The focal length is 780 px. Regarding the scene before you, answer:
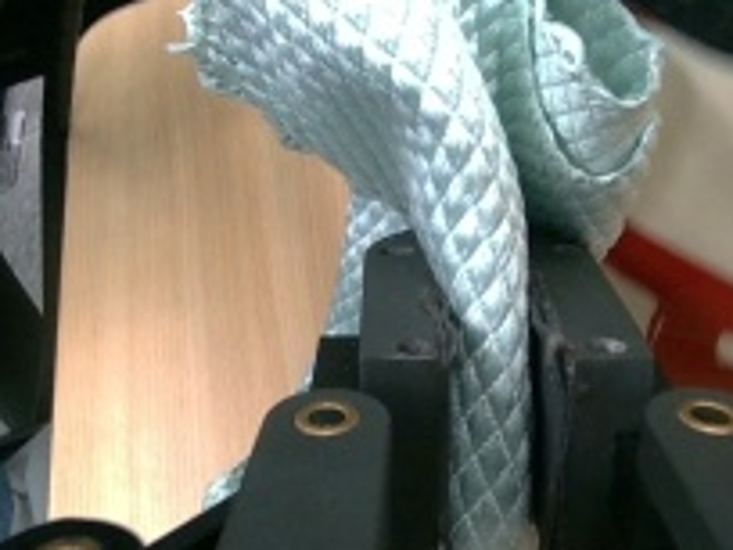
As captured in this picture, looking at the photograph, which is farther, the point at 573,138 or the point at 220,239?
the point at 220,239

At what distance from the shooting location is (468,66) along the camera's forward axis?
0.080 meters

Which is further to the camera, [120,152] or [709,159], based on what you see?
[120,152]

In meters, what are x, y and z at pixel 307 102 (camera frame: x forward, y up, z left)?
(0.090, 0.020, 0.007)

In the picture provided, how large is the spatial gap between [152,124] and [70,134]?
1.62 inches

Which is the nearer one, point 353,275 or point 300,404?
point 300,404

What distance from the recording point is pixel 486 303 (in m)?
0.082

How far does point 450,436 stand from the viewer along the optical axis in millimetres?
85

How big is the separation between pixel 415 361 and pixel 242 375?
180 mm

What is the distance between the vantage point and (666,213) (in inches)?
3.20

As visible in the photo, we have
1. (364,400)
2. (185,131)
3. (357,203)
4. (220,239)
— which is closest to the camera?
(364,400)

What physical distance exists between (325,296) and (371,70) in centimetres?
17.8

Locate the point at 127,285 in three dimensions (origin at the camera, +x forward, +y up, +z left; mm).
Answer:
(283, -4, 85)

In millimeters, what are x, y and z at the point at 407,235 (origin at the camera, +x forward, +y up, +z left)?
(97, 5, -5)

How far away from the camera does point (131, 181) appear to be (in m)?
0.312

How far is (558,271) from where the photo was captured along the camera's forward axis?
0.088 m

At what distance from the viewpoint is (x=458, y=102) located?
0.261 feet

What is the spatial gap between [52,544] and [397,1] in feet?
0.192

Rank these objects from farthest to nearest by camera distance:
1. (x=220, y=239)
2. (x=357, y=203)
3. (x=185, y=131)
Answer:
(x=185, y=131) → (x=220, y=239) → (x=357, y=203)

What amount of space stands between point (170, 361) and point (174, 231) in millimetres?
54

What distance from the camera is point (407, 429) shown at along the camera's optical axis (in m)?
0.077

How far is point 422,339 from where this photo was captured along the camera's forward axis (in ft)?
0.254

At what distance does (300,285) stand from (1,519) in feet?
0.462
